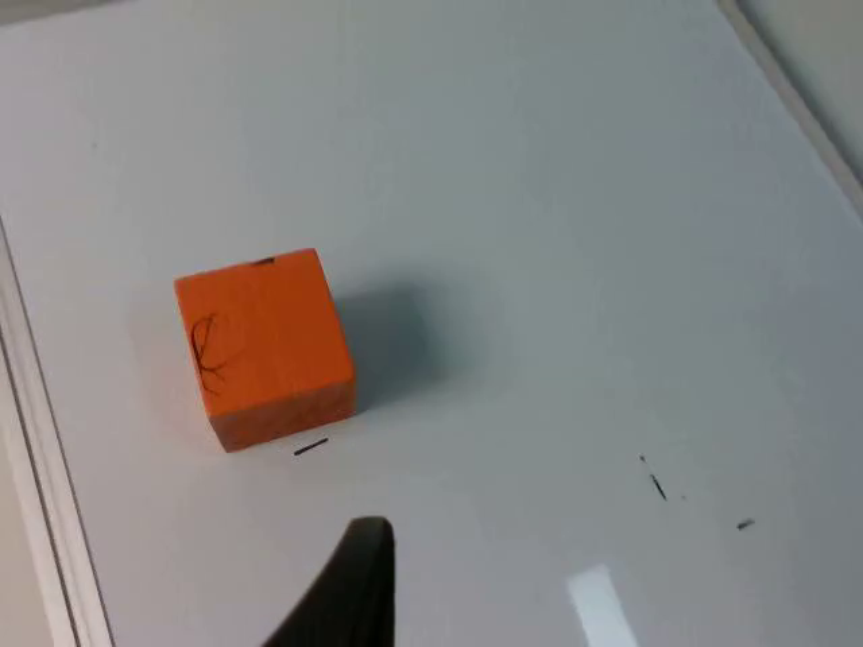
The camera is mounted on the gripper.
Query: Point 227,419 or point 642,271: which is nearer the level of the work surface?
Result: point 642,271
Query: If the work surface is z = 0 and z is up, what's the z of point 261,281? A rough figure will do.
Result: 2 in
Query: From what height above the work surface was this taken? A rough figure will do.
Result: 12 in
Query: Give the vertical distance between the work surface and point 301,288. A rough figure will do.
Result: 2 in
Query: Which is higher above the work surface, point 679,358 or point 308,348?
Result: point 308,348
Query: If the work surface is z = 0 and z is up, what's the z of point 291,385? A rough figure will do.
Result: 2 in
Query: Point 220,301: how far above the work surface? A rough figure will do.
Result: 2 in
